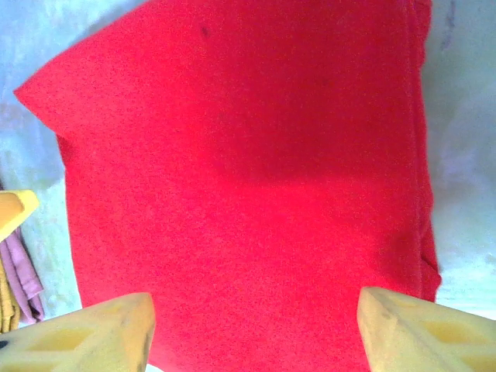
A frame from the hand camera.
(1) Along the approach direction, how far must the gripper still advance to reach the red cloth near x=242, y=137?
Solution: 7 cm
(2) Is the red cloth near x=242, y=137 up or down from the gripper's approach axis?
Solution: Up
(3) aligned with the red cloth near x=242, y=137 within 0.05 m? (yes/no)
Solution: Yes
